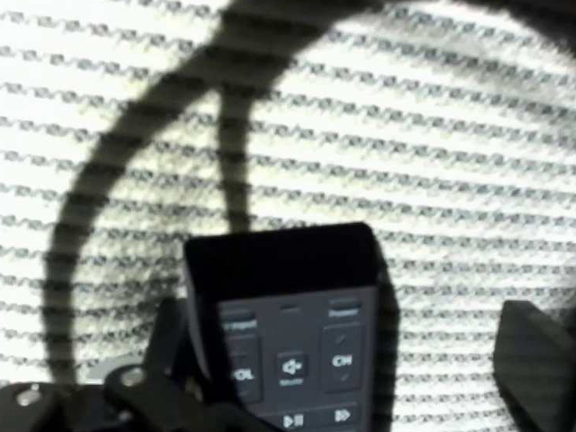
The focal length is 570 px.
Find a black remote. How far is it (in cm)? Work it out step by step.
Location: (281, 284)
Opposite edges: (193, 342), (377, 333)
Size in the image = √((377 − 193)² + (342 − 333)²) = 184 px
True size ≈ 4.7 cm
Distance from the camera = focal length × true size / size in the image = 570 × 4.7 / 184 = 14.6 cm
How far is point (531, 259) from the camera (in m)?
0.17
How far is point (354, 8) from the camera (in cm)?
12.9
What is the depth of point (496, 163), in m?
0.15
